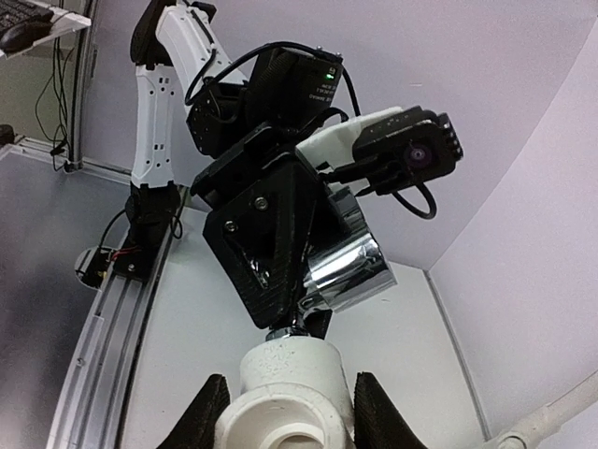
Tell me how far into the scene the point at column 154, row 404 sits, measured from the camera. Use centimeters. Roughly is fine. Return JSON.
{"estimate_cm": 38}
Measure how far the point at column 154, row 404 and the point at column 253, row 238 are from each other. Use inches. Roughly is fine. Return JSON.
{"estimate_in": 15}
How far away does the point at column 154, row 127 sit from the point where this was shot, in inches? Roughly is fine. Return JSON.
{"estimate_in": 18}
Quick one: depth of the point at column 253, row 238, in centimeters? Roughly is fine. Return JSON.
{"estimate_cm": 17}
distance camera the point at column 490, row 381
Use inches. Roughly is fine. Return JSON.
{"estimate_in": 24}
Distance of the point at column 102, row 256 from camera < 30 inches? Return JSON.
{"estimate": true}
